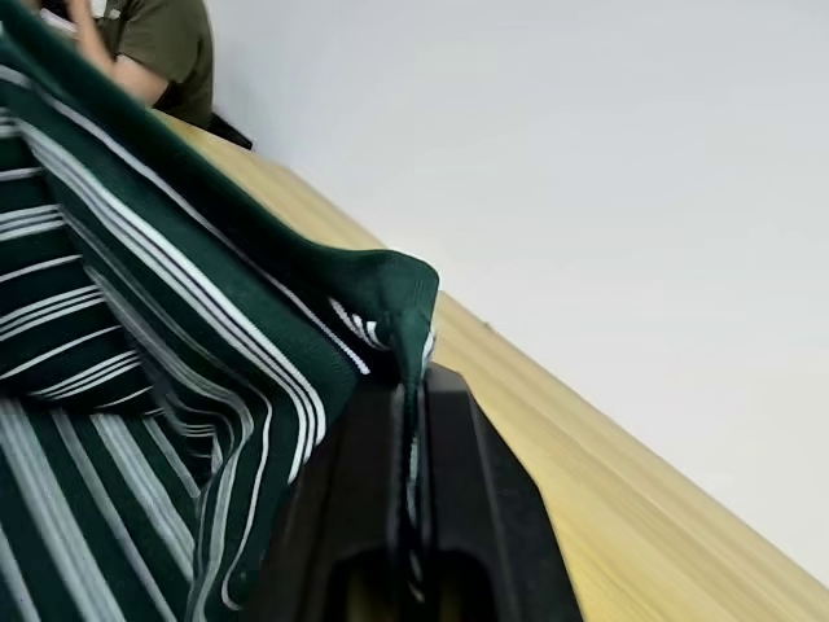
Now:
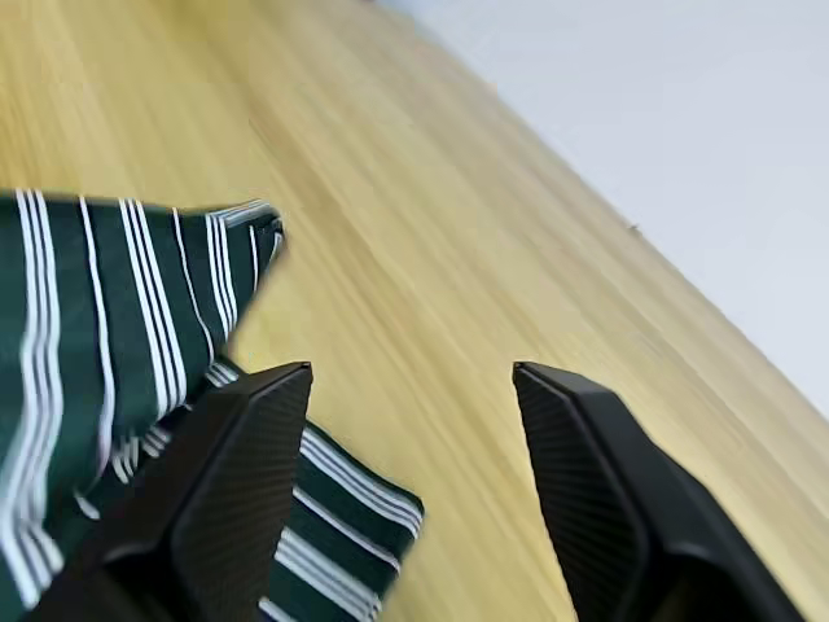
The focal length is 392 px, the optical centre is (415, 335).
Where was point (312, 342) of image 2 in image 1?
hidden
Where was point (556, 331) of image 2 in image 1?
hidden
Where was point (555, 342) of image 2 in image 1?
hidden
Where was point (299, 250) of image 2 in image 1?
hidden
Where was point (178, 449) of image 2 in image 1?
on the gripper
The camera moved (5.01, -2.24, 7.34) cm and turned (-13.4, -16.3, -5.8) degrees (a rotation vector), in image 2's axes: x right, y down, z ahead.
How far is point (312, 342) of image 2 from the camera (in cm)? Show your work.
Same point in image 1: hidden, so can't triangulate
Estimated depth ≈ 22.7 cm
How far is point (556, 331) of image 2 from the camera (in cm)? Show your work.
Same point in image 1: hidden, so can't triangulate
Estimated depth ≈ 37.2 cm
